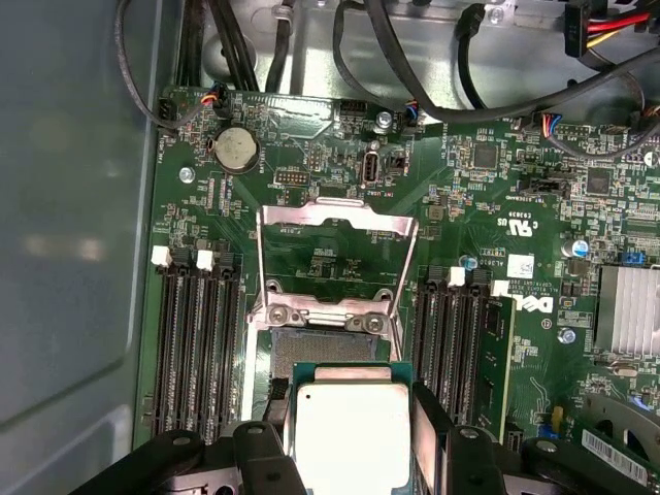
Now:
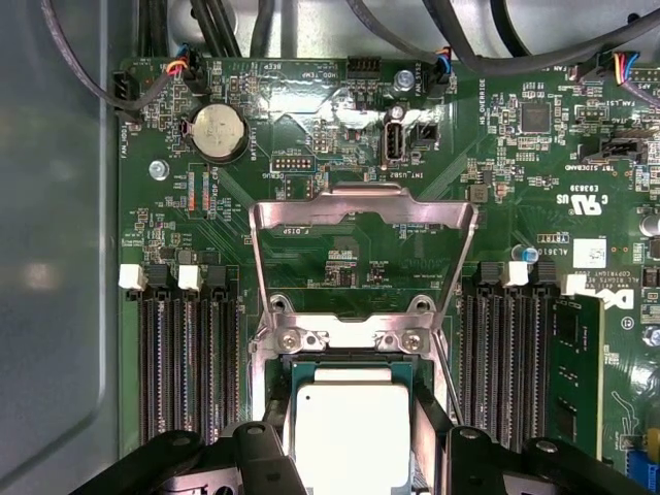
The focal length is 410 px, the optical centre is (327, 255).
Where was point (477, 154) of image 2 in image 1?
[437, 181]
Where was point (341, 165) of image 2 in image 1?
[330, 182]
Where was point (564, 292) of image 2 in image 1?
[492, 293]
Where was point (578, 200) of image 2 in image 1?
[514, 224]
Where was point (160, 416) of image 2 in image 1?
[172, 368]
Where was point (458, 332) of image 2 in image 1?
[412, 320]
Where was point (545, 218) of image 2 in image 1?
[487, 235]
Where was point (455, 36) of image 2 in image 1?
[418, 94]
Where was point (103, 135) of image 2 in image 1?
[146, 143]
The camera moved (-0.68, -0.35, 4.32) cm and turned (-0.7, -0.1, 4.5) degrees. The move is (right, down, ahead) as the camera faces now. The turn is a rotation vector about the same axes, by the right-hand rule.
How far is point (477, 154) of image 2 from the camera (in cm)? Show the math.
Same point in image 1: (437, 181)
Lens distortion: small
Corrected for the turn = (437, 181) rotated by (0.7, 0.1, -4.5) degrees = (432, 167)
Shift in x = 432 - 477 = -45 px
Pixels from centre = 432 - 327 = 105 px
Depth = (focal length · move right - pixels from centre · move ahead) / shift = (410 · (-0.68) - 105 · 4.32) / (-45) = (-278.8 - 453.6) / (-45) = -732.4 / (-45) = 16.3 cm
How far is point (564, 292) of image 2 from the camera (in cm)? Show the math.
Same point in image 1: (492, 293)
Lens distortion: small
Corrected for the turn = (492, 293) rotated by (0.7, 0.1, -4.5) degrees = (495, 275)
Shift in x = 495 - 564 = -69 px
Pixels from centre = 495 - 327 = 168 px
Depth = (focal length · move right - pixels from centre · move ahead) / shift = (410 · (-0.68) - 168 · 4.32) / (-69) = (-278.8 - 725.76) / (-69) = -1004.56 / (-69) = 14.6 cm
